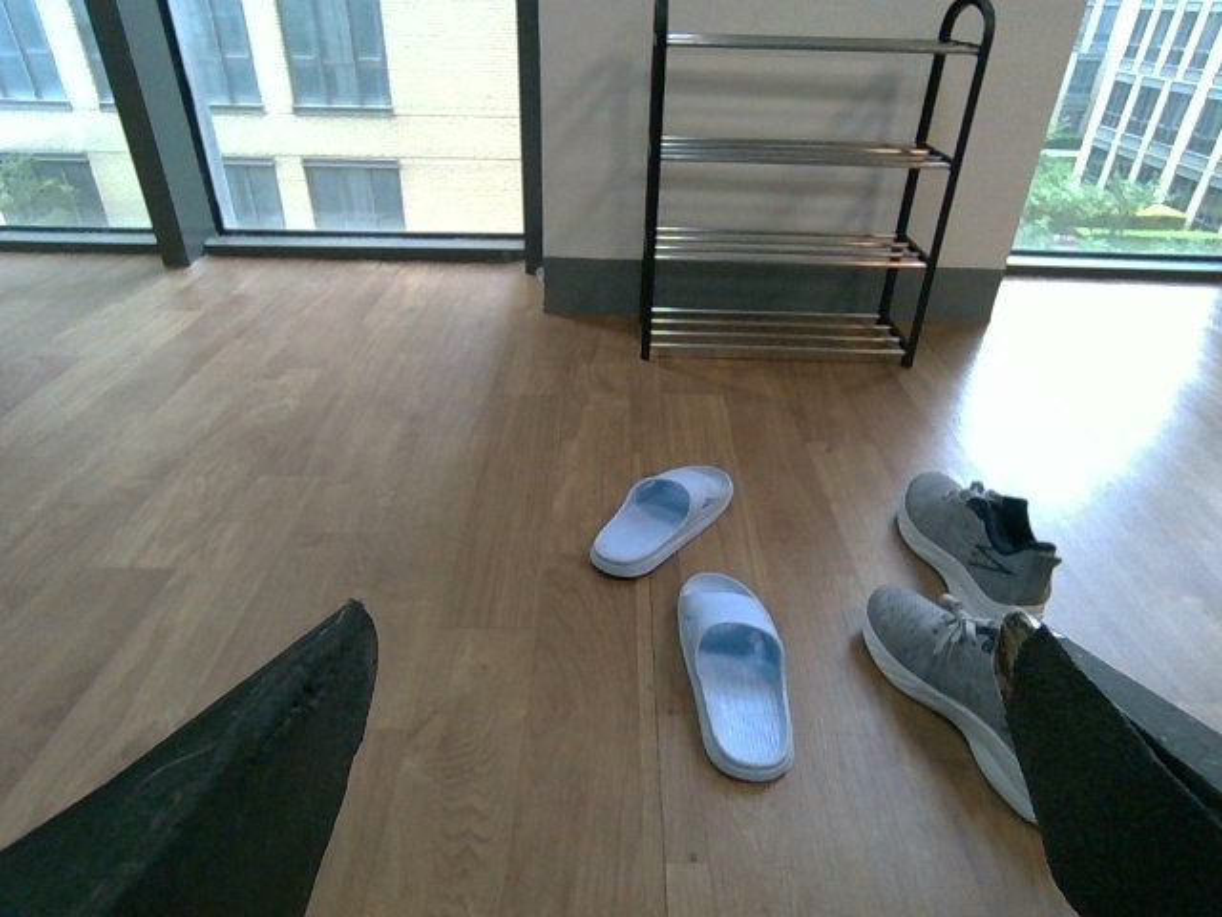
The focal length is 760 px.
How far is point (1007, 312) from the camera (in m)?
1.585
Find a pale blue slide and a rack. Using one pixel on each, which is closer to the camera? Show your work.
Pale blue slide: pixel (728, 631), depth ≈ 74.2 cm
Rack: pixel (673, 329), depth ≈ 148.2 cm
Depths: 74.2 < 148.2
Answer: pale blue slide
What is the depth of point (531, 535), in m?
0.921
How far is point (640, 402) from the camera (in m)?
1.231
